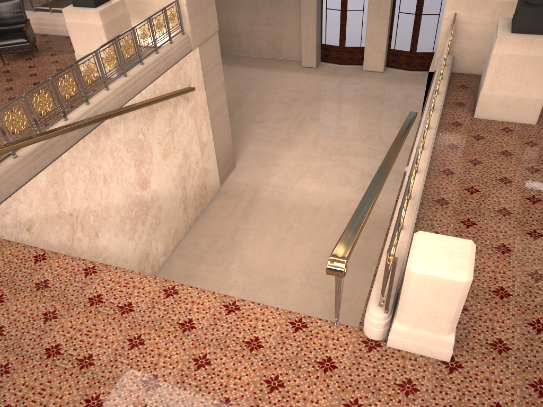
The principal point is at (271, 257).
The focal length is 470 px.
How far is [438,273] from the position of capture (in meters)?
2.84

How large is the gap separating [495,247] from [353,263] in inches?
165

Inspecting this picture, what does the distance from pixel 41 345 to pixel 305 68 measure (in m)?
13.1

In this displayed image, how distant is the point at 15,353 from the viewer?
357 cm

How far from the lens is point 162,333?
3.63 metres

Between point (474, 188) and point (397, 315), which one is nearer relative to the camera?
point (397, 315)

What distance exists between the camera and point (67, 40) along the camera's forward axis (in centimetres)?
870

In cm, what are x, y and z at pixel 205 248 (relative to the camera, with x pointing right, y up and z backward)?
(-124, 16, -876)

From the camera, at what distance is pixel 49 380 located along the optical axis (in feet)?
11.1

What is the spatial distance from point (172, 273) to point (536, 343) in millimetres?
6189

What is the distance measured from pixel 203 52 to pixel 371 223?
14.4 feet

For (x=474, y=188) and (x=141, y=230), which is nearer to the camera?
(x=474, y=188)

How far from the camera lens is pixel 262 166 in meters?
10.7

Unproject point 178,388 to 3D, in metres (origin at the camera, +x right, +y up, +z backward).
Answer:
(-0.65, -0.92, -3.27)

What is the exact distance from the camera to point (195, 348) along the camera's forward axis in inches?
138

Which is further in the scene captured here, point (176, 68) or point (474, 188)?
point (176, 68)

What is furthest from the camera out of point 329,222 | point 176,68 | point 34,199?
point 329,222

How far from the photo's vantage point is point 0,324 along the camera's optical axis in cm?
379

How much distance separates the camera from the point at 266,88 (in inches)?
536

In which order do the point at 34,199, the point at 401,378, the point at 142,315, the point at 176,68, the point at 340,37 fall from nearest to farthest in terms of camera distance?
the point at 401,378 → the point at 142,315 → the point at 34,199 → the point at 176,68 → the point at 340,37

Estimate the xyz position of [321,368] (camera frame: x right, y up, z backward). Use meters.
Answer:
(0.35, -0.79, -3.33)

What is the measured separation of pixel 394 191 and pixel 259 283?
3.71 m

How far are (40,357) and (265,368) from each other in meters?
1.72
